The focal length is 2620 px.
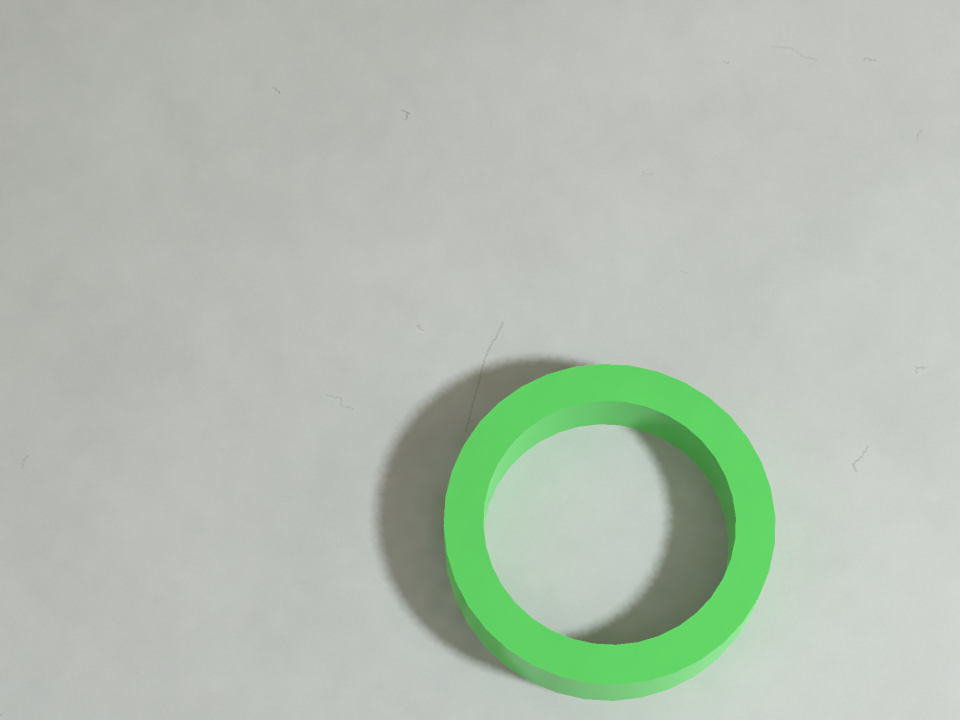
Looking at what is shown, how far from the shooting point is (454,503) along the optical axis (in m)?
0.790

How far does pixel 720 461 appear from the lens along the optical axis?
0.795 meters

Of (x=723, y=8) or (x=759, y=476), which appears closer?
(x=759, y=476)

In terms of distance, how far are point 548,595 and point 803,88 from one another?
19.1 centimetres

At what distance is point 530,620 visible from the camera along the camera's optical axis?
77.9 cm

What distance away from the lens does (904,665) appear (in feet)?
2.622

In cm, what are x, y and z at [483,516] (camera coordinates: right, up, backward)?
(0.1, -4.7, -78.9)

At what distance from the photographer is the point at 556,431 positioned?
820mm

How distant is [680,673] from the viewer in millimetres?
780

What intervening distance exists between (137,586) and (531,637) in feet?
0.409

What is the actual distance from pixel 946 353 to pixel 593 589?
137 mm

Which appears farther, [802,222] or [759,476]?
[802,222]

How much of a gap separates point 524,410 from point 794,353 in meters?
0.093

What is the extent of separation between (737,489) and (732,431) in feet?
0.060

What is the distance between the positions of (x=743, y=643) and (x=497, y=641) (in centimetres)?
7.9

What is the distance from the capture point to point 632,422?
818 mm

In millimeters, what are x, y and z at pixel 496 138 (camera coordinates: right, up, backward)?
(5, 72, -855)

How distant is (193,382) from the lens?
2.715 ft

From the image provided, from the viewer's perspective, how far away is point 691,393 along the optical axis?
2.631ft

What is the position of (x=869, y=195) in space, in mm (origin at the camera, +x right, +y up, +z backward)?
(126, 53, -849)
